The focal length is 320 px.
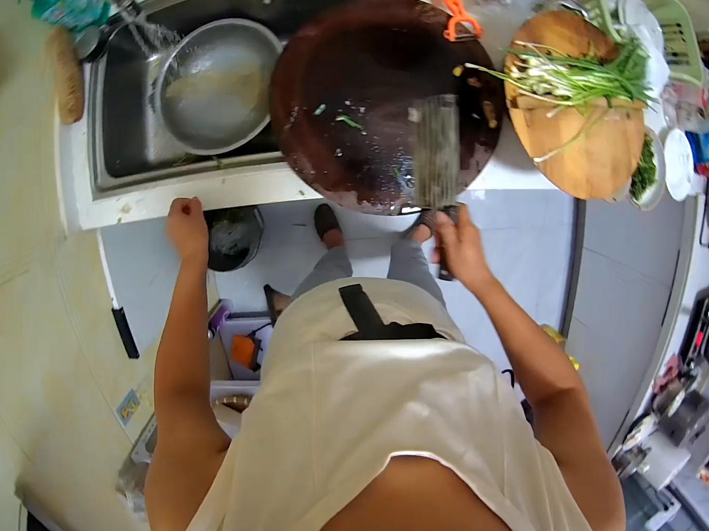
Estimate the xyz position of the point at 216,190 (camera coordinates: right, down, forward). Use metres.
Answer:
(-0.247, -0.129, 0.523)

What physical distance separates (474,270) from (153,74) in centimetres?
85.9

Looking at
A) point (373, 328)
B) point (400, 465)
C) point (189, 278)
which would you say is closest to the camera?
point (400, 465)

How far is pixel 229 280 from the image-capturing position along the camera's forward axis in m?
1.38

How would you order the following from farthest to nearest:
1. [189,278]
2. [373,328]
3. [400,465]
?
[189,278], [373,328], [400,465]

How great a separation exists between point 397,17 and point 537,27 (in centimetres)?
23.0

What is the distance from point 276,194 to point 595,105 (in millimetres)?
546

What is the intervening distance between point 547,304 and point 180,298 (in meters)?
1.70

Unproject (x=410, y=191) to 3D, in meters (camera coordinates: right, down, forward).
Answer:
(0.089, -0.118, 0.498)

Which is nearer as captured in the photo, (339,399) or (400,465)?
(400,465)

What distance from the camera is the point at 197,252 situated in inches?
17.81

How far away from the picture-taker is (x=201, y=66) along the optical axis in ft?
1.78

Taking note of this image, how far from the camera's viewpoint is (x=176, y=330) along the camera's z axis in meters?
0.40

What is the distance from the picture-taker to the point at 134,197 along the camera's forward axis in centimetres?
53.0

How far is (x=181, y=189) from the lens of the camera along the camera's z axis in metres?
0.53

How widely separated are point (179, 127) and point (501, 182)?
673 millimetres

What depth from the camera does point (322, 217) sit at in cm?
129.3

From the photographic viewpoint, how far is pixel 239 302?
140.5 centimetres

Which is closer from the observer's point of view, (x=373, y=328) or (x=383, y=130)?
(x=373, y=328)

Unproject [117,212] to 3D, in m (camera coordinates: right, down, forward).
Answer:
(-0.498, -0.102, 0.528)

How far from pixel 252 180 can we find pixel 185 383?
1.138ft

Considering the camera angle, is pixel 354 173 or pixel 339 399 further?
pixel 354 173

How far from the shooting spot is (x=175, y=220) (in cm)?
45.0
